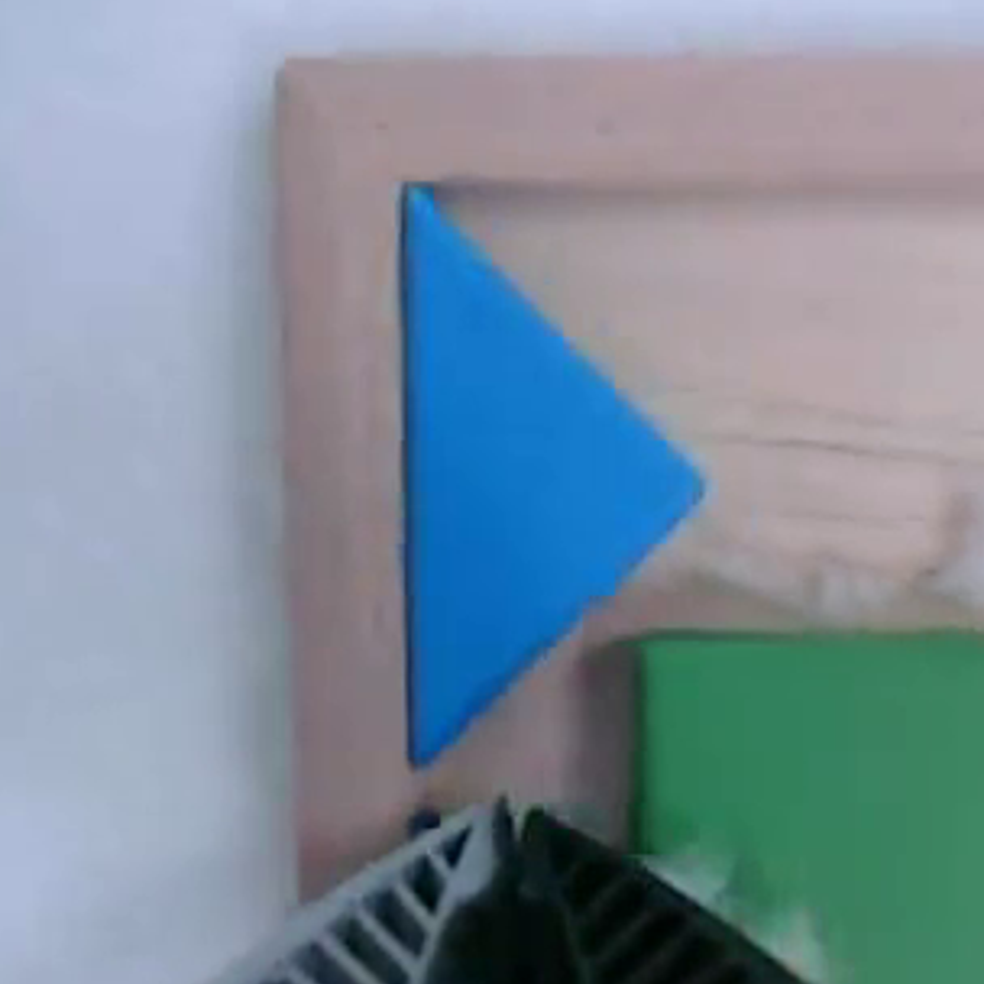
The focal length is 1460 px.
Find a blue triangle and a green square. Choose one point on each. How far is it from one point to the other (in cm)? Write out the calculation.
Blue triangle: at (542, 496), depth ≈ 11.6 cm
Green square: at (872, 775), depth ≈ 12.0 cm
Difference in the image plane ≈ 3.5 cm
Depth difference = 12.0 - 11.6 = 0.4 cm
Total distance = √(difference in the image plane² + depth difference²) = √(3.5² + 0.4²) = 3.5 cm
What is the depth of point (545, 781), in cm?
12.7
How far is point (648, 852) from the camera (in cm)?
12.2
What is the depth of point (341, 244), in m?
0.118
